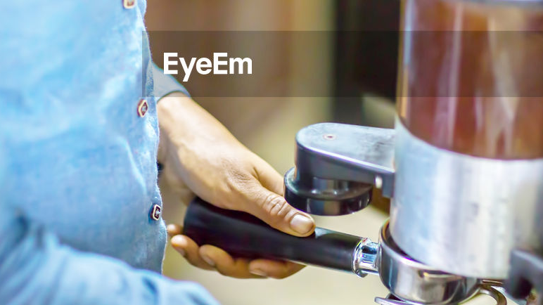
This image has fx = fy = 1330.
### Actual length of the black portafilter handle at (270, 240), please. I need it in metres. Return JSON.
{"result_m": 0.150}

